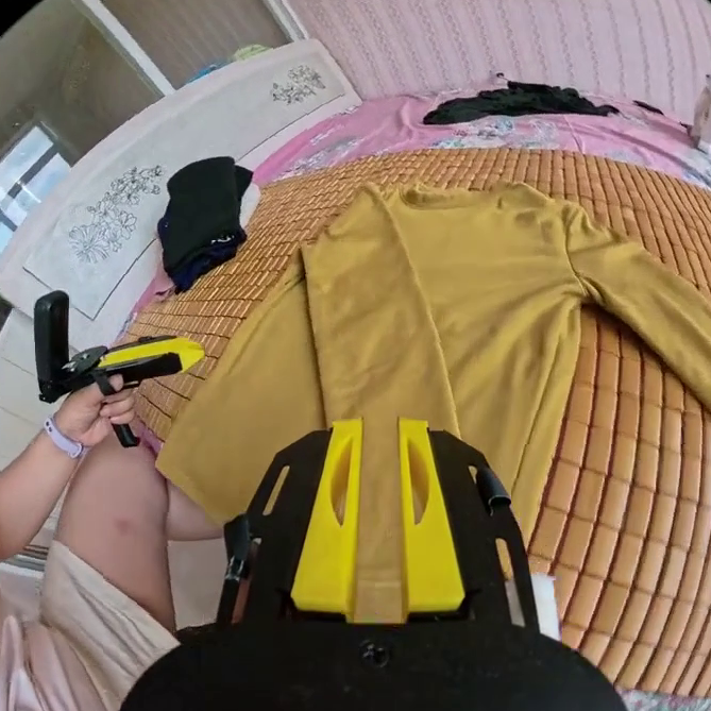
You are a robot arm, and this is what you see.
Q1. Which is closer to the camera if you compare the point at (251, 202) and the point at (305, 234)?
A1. point at (305, 234)

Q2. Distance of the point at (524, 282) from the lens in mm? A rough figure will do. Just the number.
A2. 337

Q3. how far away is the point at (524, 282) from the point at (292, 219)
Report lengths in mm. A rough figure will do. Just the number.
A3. 565

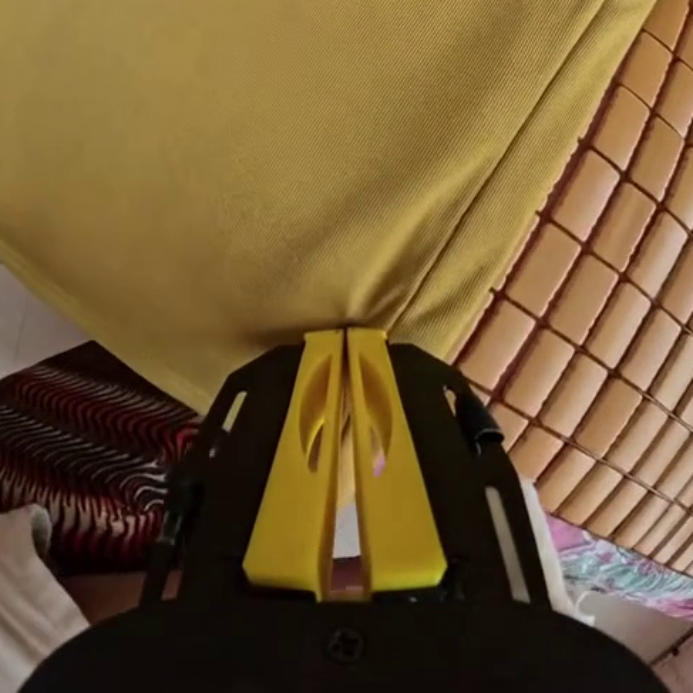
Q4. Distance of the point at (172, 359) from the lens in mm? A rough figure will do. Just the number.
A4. 201

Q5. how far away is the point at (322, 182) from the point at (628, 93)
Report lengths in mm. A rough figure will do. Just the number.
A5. 157

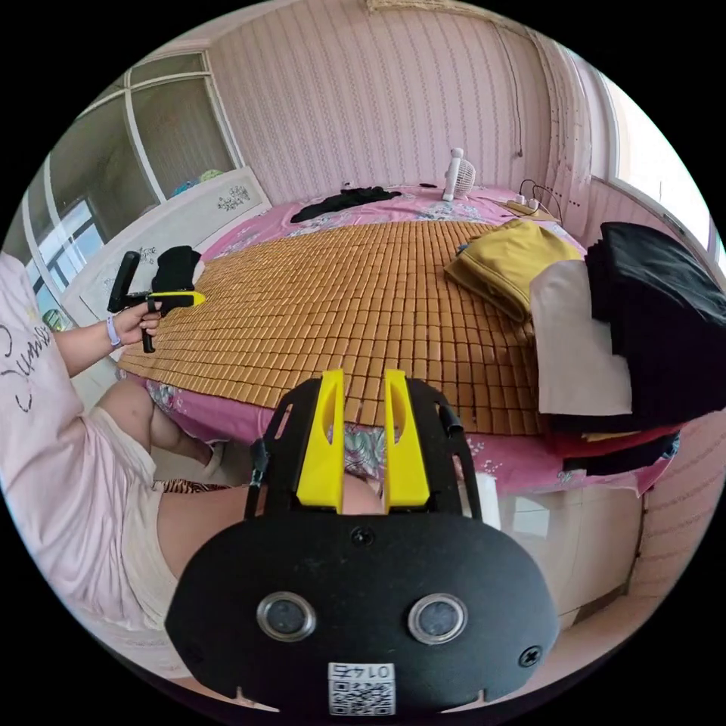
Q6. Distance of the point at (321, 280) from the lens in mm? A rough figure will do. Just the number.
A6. 589

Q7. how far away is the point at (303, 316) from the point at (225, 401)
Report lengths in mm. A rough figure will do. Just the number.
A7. 264

